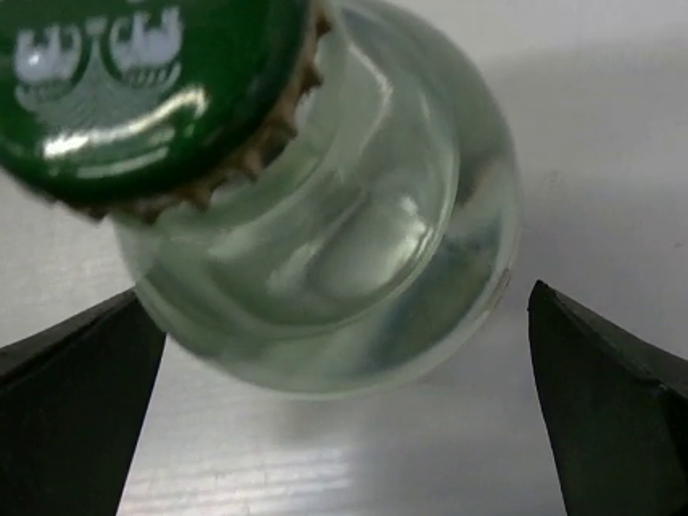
1. Quick one: depth of the spot at pixel (522, 303)? In centimeters, please.
19.6
2. Quick one: depth of the spot at pixel (62, 241)? In centimeters, please.
23.0
3. Quick one: depth of the spot at pixel (529, 10)? In centimeters, please.
20.5
4. Quick one: depth of the spot at pixel (569, 110)? In centimeters, please.
19.9
5. Quick one: depth of the spot at pixel (584, 310)? In centimeters, please.
12.4
